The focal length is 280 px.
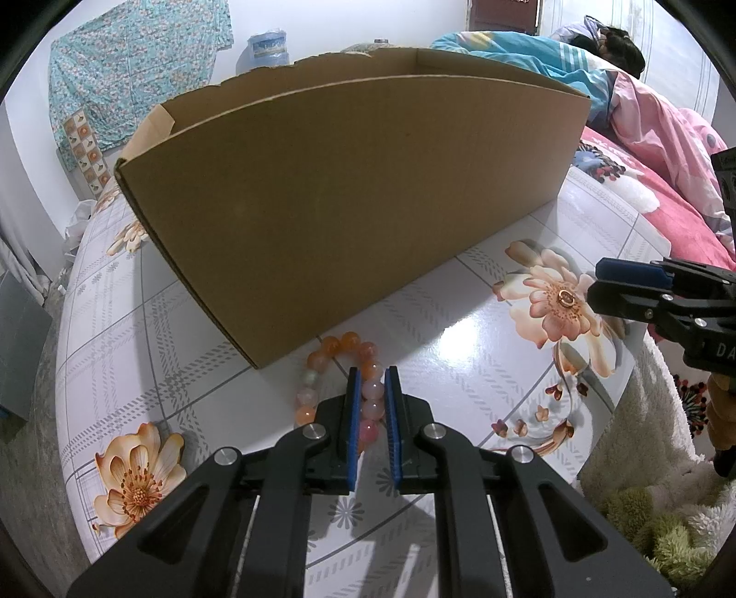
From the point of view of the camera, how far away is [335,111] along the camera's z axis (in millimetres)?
61

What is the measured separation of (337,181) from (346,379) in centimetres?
8.9

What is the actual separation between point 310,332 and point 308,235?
0.06 m

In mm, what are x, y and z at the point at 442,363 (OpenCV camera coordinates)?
(37, 26, 135)

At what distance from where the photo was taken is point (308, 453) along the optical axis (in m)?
0.07

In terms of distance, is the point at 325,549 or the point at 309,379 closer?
the point at 325,549

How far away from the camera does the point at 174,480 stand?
97mm

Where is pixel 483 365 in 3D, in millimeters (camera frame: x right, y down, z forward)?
(58, 28, 134)

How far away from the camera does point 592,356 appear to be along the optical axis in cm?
13.1

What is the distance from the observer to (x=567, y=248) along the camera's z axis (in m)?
0.18

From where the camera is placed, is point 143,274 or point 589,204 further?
point 589,204

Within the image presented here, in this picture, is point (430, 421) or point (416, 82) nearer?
point (416, 82)

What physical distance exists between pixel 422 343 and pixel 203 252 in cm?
10.9

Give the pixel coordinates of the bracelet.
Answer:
[372,390]

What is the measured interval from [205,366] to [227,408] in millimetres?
29

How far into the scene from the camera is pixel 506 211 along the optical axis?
0.17m

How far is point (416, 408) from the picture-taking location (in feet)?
0.30

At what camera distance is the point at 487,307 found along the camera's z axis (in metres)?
0.15
